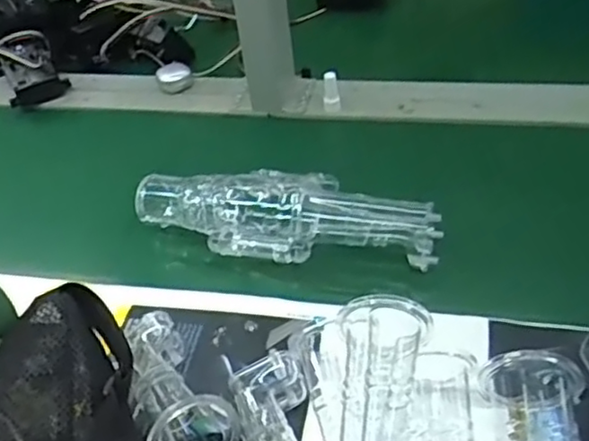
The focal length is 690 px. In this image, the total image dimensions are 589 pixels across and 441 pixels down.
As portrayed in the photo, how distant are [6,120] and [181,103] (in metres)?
0.26

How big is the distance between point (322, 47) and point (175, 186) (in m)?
0.55

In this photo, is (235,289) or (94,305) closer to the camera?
(94,305)

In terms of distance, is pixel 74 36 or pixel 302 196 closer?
pixel 302 196

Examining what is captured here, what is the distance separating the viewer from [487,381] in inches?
19.97

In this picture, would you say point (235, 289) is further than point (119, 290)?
Yes

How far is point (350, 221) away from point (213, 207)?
134mm

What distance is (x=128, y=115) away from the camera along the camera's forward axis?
0.94 meters

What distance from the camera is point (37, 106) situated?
0.95m

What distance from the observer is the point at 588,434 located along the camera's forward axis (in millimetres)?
491

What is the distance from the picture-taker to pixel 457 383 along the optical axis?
0.51 meters

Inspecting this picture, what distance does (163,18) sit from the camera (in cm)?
97.9

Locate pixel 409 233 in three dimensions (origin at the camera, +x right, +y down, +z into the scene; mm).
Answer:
(108, 12, 641)

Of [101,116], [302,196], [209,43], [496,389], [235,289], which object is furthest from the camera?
[209,43]

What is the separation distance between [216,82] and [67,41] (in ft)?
0.80

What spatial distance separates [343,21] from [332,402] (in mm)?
769

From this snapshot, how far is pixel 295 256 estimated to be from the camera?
62.1 centimetres

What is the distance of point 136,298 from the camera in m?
0.66

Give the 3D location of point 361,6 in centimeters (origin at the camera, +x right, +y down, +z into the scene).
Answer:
(10.6, -34.1, 109.0)

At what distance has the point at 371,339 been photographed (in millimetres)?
503

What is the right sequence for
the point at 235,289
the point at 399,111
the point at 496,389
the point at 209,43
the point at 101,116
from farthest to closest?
the point at 209,43, the point at 101,116, the point at 399,111, the point at 235,289, the point at 496,389

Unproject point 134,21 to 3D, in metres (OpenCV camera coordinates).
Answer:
(-0.229, -0.284, 0.982)

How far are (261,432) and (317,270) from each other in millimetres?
254
